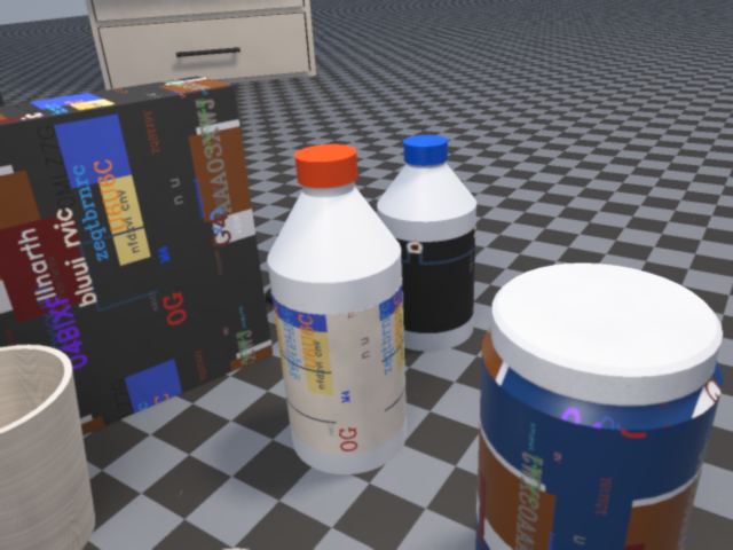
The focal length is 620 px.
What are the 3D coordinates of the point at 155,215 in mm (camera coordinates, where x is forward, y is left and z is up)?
(373, 126, 35)

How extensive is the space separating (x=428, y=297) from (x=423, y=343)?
38 mm

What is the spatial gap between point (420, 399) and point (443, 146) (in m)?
0.167

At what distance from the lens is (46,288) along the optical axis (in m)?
0.349

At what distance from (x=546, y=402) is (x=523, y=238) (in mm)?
437

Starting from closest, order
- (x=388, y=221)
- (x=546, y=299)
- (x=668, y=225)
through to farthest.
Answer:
1. (x=546, y=299)
2. (x=388, y=221)
3. (x=668, y=225)

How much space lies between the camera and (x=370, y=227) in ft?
1.008

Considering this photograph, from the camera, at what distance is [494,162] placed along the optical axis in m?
0.859

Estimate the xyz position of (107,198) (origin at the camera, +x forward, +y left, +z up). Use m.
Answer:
(0.353, 0.146, 0.043)

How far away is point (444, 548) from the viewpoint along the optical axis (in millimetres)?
303

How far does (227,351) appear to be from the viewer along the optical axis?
0.437 metres

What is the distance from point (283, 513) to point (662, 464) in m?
0.198

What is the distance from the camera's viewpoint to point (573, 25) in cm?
232.0

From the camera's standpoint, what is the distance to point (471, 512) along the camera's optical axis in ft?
1.054

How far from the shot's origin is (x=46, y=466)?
278mm

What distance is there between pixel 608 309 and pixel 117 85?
154.1 cm

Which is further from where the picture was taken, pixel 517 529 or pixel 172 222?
pixel 172 222

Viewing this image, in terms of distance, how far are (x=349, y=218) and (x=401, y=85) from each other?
1193mm

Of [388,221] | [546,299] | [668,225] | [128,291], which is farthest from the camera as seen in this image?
[668,225]

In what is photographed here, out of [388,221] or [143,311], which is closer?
[143,311]

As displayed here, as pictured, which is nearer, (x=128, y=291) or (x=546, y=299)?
(x=546, y=299)

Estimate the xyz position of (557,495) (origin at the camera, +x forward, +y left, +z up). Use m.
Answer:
(0.216, -0.066, -0.076)

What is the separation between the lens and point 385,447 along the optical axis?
351mm
